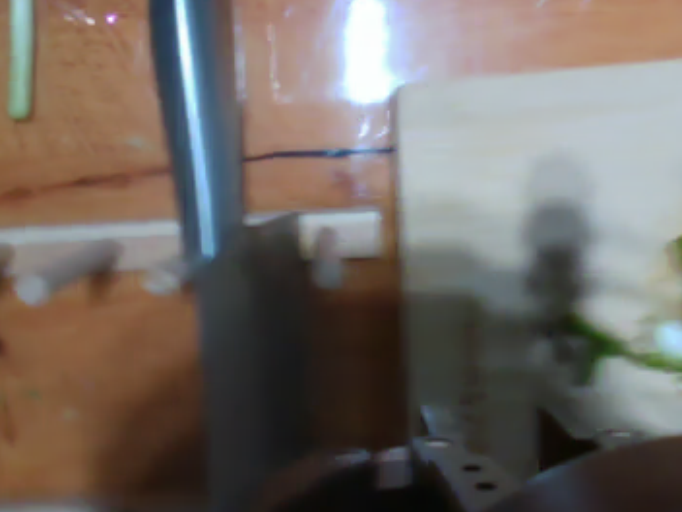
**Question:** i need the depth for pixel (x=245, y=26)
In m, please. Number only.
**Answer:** 0.352

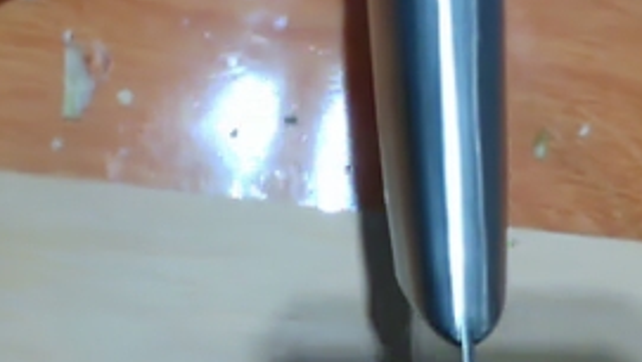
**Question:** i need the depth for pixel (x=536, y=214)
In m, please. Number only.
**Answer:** 0.305

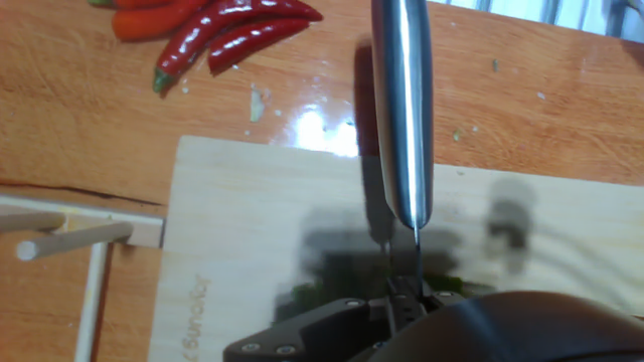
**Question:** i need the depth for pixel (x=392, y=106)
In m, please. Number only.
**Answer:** 0.175

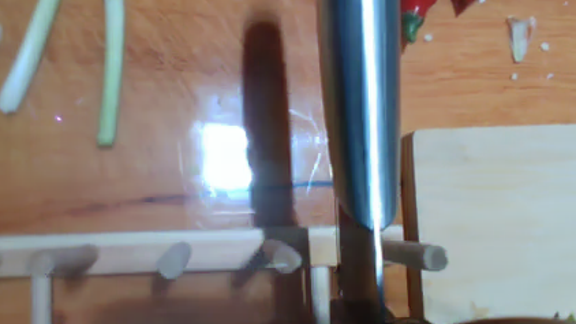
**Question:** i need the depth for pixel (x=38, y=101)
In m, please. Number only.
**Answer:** 0.300

